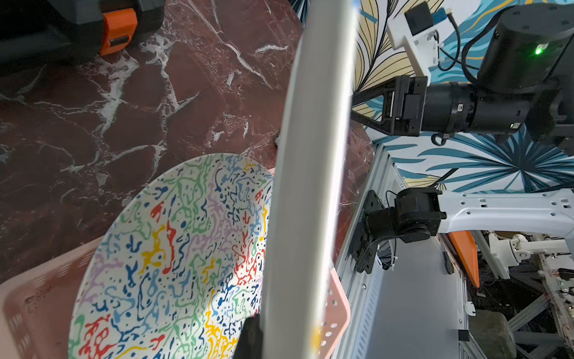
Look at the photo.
<question>Tell which is farther away: the point at [274, 62] or the point at [210, 177].</question>
<answer>The point at [274, 62].</answer>
<question>The point at [383, 164] vs the point at [242, 351], which is nearer the lens?</question>
<answer>The point at [242, 351], by the look of it.</answer>
<question>distance camera the point at [349, 355]
(Unit: inches)</question>
<answer>I'd say 17.4 inches.</answer>
<question>Roughly how far is the point at [373, 177] from the point at [353, 222] in the actual scene in inches?</question>
<answer>It comes to 7.2 inches.</answer>
